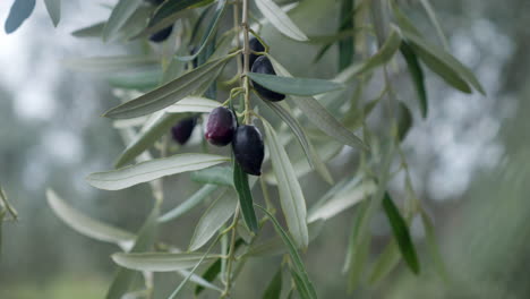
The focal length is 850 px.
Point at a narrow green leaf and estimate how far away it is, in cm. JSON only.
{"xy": [153, 170], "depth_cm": 37.3}
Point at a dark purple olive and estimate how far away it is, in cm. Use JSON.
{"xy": [248, 150], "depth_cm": 34.6}
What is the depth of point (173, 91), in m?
0.354
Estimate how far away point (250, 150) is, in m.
0.345
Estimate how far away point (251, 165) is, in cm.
34.8
